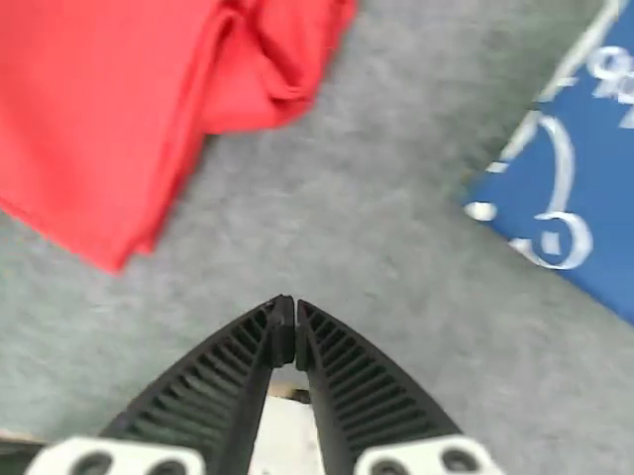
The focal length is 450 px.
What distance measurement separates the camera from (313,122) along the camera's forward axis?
0.716 ft

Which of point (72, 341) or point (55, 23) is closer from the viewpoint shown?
point (55, 23)

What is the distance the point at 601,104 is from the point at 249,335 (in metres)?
0.172

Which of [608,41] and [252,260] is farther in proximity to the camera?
[252,260]

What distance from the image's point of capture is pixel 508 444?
0.262m

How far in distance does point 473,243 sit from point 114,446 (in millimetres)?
199

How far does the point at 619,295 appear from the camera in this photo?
0.202m

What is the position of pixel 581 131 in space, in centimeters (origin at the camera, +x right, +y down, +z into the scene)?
(10.8, -4.5, 18.9)

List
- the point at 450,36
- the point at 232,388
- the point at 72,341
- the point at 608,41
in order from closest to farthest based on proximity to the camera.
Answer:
the point at 232,388 → the point at 608,41 → the point at 450,36 → the point at 72,341

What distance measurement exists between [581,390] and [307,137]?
21.0cm

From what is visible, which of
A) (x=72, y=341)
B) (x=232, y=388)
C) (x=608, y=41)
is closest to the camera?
(x=232, y=388)

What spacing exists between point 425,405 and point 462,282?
15.8cm

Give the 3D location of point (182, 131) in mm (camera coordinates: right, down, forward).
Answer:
(-60, -45, 187)

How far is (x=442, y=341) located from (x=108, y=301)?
179 millimetres

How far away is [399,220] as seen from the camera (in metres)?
0.230

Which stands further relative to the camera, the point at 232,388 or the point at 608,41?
the point at 608,41

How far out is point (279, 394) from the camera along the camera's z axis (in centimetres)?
24.9

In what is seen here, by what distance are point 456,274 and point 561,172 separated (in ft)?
0.239

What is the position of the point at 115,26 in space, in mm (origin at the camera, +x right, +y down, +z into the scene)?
(-85, -86, 181)

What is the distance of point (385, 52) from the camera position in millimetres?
213

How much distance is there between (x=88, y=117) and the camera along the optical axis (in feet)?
0.627

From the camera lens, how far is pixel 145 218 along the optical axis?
0.203m

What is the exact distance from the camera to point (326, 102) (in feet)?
0.710
